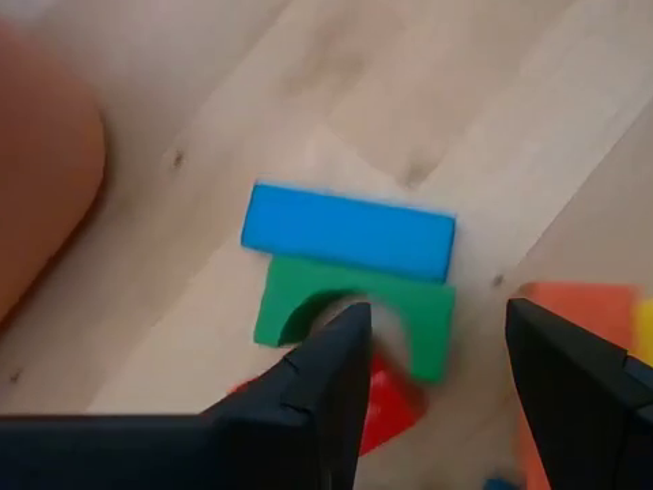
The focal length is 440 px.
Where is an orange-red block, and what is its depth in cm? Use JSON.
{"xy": [596, 305], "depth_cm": 12.6}
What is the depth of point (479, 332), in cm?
15.8
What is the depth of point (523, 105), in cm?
16.7
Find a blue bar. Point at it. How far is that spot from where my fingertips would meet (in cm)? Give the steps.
Where the fingertips would meet: pixel (433, 327), depth: about 11.0 cm
Blue bar: pixel (378, 237), depth: about 15.1 cm
Forward = object depth - fingertip depth = 15.1 - 11.0 = 4.1 cm
Right of the fingertips: about -1.5 cm
Down from the fingertips: about -2.3 cm
Distance = sqrt(forward^2 + right^2 + down^2) = sqrt(4.1^2 + (-1.5)^2 + (-2.3)^2) = 4.9 cm
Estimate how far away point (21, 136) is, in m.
0.138
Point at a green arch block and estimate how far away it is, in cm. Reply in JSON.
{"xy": [305, 285], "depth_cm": 14.1}
